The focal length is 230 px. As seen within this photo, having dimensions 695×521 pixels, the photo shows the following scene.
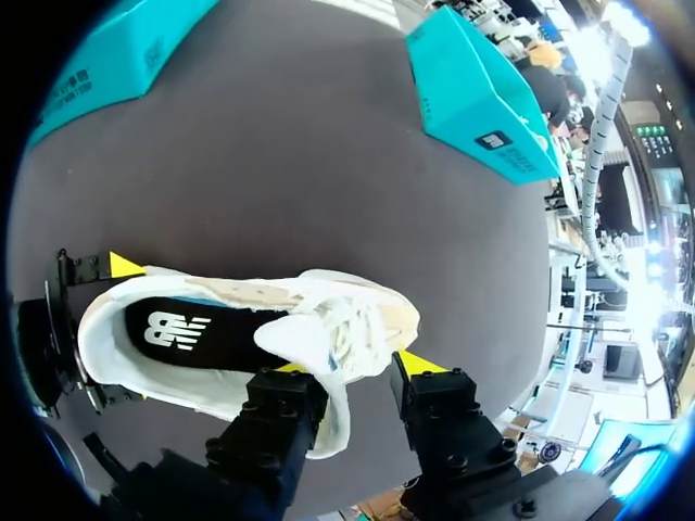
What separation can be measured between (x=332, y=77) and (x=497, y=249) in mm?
422

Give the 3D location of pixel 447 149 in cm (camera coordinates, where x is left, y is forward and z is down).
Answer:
(-14.6, 33.5, -20.2)

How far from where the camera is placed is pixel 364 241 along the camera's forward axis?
25.6 centimetres

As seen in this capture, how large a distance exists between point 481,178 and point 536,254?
0.36 metres

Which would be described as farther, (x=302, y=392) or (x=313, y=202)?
(x=313, y=202)

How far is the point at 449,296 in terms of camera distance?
325 millimetres

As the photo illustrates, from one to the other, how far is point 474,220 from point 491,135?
0.15m

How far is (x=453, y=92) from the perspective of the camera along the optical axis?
9.53 inches

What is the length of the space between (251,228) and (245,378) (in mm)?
135

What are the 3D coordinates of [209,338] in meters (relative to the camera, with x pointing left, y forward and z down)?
(0.120, 0.143, 0.055)

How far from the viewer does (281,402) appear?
72 mm

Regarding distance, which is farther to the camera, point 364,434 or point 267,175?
point 364,434

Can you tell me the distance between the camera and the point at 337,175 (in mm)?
240

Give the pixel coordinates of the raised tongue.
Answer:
(335, 402)

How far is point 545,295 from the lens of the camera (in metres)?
0.60

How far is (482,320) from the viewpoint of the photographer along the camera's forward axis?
376mm

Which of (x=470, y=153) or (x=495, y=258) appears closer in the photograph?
(x=470, y=153)

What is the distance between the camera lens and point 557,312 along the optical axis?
2.44 meters
